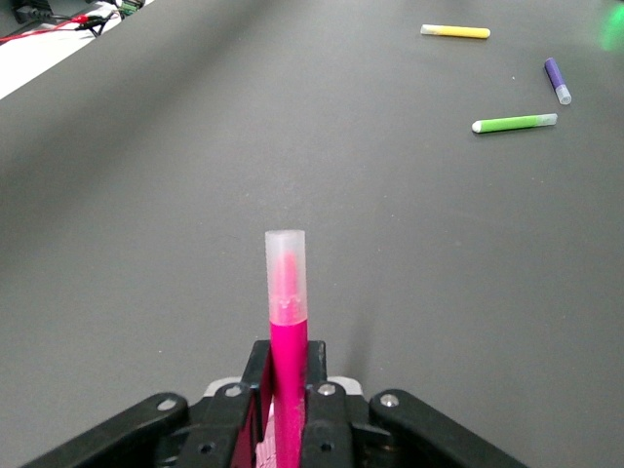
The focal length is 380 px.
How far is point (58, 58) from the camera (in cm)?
57.9
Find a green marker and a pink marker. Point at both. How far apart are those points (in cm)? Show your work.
Green marker: pixel (547, 119), depth ≈ 52.4 cm
Pink marker: pixel (285, 244), depth ≈ 14.4 cm
Offset in the image plane ≈ 37.7 cm
Depth offset = 52.4 - 14.4 = 38.0 cm
Distance = sqrt(offset in the image plane^2 + depth offset^2) = sqrt(37.7^2 + 38.0^2) = 53.5 cm
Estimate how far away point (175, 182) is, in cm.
41.0
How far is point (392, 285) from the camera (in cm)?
34.3
